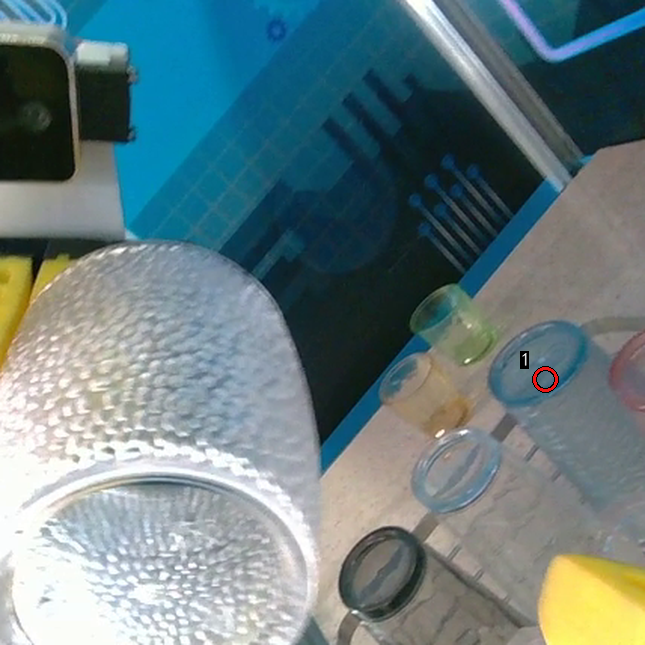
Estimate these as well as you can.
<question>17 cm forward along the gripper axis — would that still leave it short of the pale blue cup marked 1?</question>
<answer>yes</answer>
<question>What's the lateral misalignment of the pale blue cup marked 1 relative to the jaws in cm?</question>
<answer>right 18.3 cm</answer>
